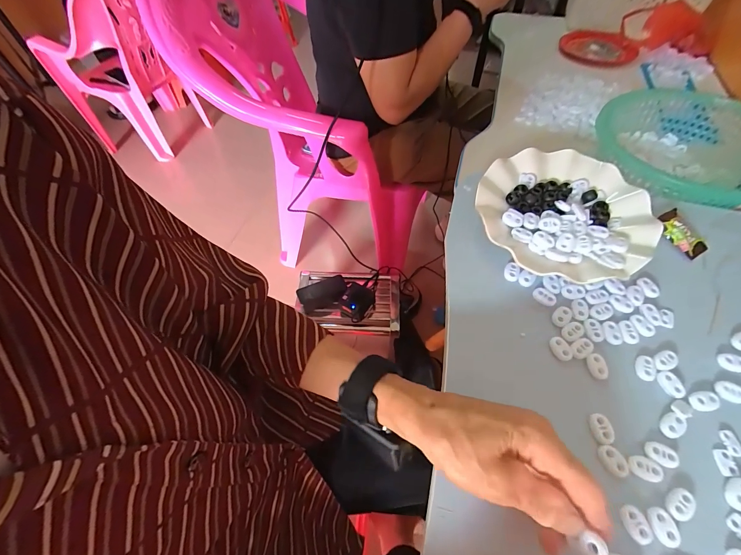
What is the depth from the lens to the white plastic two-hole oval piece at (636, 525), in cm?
22.5
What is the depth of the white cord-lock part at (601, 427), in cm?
25.8
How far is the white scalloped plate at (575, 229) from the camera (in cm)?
36.0
